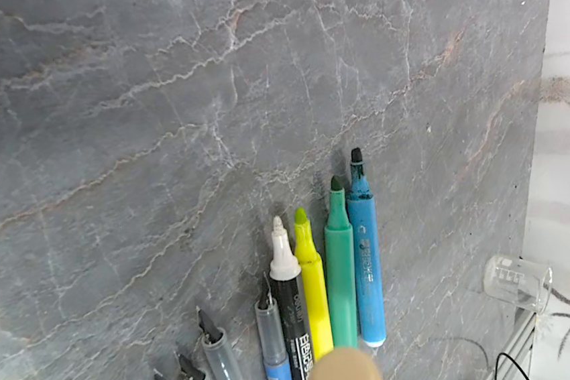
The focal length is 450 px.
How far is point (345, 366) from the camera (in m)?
0.07
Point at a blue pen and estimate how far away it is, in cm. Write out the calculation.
Pixel: (359, 196)
Edge pixels: (355, 147), (375, 347)
Size in the image = sqrt((375 - 355)^2 + (347 - 147)^2) = 201 px
Physical size ≈ 11.9 cm
Distance from the camera = focal length * physical size / size in the image = 450 * 11.9 / 201 = 26.6 cm
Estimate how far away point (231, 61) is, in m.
0.17
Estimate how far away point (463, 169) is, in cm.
38.3
